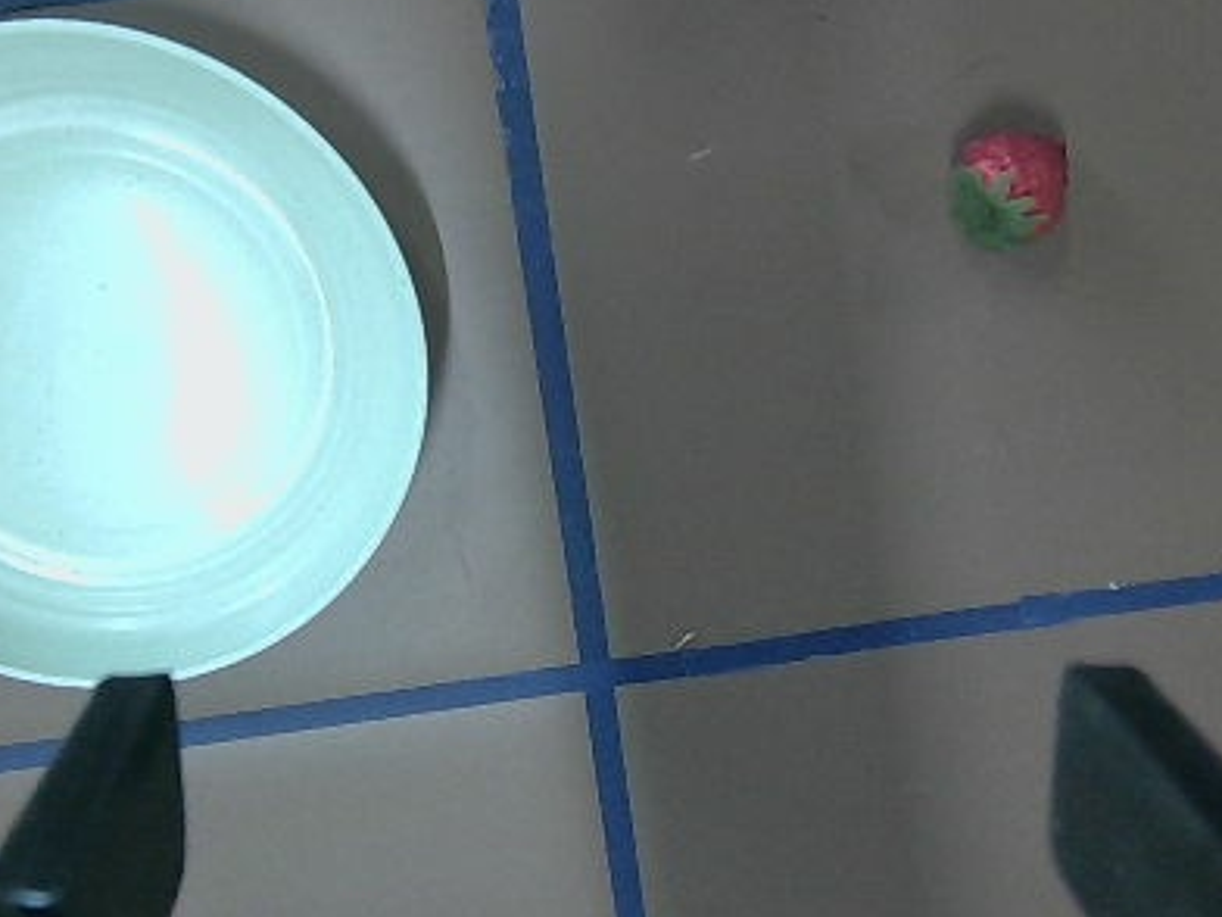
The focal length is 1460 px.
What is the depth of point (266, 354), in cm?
43.1
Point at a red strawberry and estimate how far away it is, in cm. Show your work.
Location: (1008, 179)
Opposite edges: (1010, 132), (1010, 247)
Apparent size = 247 - 132 = 115 px
Physical size ≈ 3.2 cm
Depth = focal length · physical size / apparent size = 1460 · 3.2 / 115 = 40.6 cm
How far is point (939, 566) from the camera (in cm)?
46.3
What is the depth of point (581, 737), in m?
0.479
